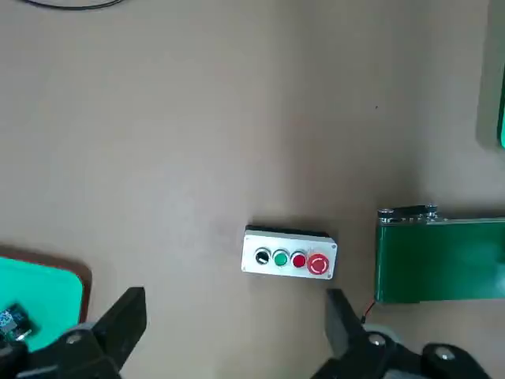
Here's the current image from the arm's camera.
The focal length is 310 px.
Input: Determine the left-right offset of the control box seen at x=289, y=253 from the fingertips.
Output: Should be 6.7 cm right.
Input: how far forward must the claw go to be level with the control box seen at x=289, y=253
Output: About 38.9 cm, forward only.
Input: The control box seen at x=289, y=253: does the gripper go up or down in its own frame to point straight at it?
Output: Shift down.
